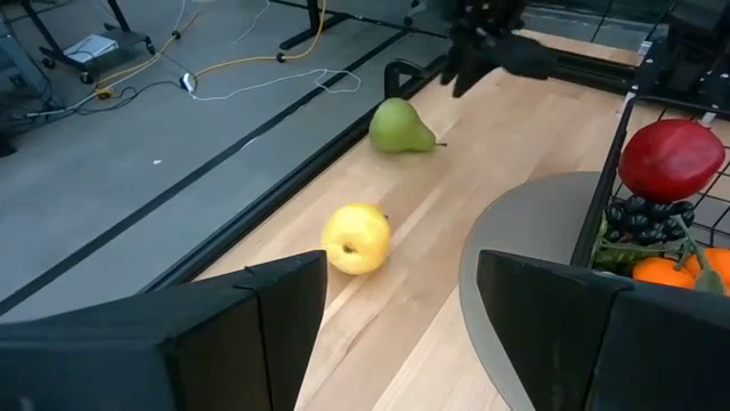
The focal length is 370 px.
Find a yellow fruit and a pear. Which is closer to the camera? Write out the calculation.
Yellow fruit: at (356, 238), depth: about 40.4 cm
Pear: at (400, 127), depth: about 55.7 cm
Comparison: 40.4 < 55.7
Closer: yellow fruit
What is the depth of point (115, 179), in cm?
195.2
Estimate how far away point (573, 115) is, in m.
0.680
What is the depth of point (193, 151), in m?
2.111
